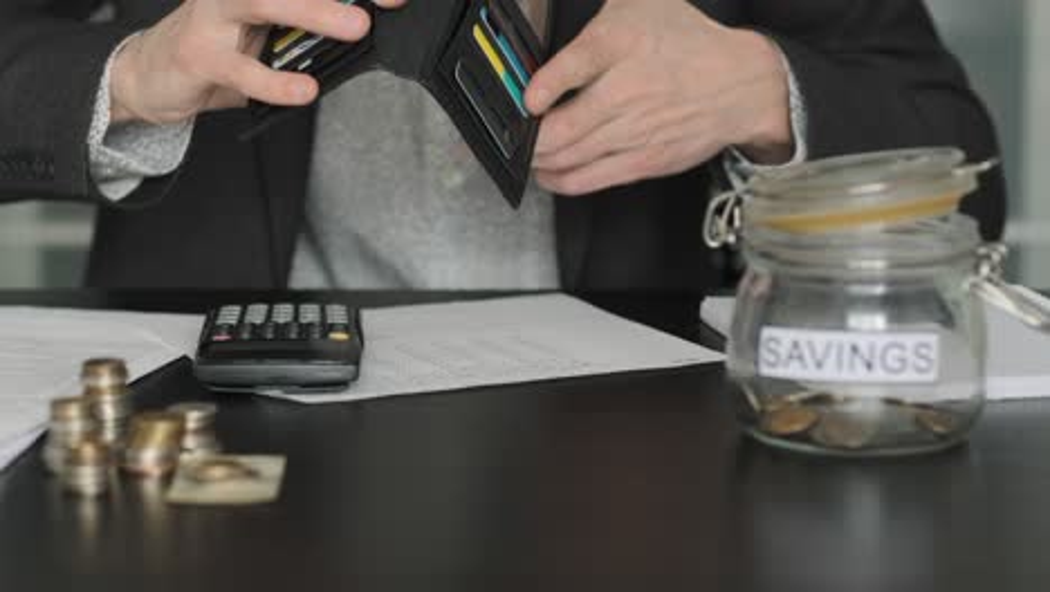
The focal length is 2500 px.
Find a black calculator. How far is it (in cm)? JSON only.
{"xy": [281, 348], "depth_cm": 117.0}
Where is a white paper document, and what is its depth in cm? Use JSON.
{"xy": [505, 348], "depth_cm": 126.6}
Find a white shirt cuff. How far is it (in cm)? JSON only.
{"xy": [131, 146], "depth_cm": 148.5}
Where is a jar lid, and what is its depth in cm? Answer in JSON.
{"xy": [862, 191], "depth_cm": 102.5}
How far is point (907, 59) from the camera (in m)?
1.64
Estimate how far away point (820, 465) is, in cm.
104.9
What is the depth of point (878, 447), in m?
1.06
